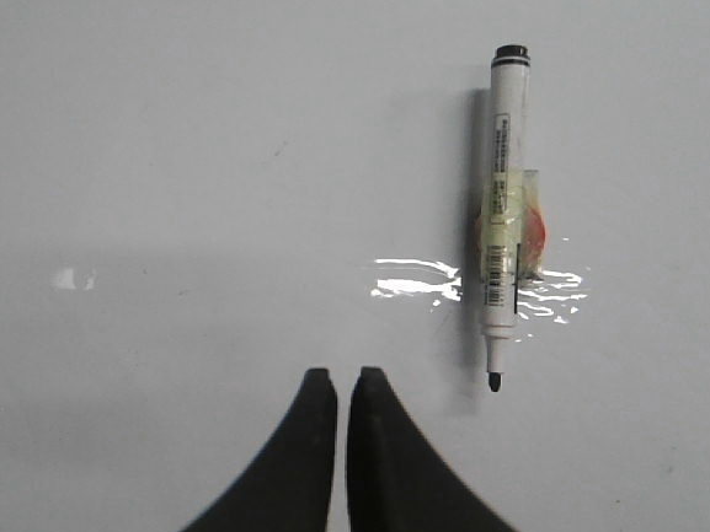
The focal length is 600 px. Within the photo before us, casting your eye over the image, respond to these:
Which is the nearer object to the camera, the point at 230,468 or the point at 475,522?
the point at 475,522

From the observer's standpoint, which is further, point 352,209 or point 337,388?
point 352,209

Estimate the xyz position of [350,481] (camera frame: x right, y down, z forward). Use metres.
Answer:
(-0.001, 0.038, 0.110)

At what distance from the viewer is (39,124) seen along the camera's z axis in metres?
0.255

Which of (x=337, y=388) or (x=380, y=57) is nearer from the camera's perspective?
(x=337, y=388)

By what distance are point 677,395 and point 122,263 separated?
0.240 m

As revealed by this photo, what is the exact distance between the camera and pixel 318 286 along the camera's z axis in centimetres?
25.8

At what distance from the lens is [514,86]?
238mm

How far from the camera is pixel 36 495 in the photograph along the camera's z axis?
0.822 feet

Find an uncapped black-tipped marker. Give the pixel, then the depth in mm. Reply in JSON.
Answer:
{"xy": [503, 203], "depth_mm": 238}

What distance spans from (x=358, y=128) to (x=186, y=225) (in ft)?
0.279

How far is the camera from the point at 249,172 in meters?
0.259

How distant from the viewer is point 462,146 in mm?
263

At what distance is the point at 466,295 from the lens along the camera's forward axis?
0.261m

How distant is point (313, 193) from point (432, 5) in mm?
98

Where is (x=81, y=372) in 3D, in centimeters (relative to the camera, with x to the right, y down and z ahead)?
(-11.3, 4.4, 25.3)

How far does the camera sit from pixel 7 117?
254 millimetres

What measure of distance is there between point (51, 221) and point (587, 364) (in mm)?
234

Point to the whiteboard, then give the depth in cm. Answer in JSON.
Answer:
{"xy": [198, 152], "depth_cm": 25.8}
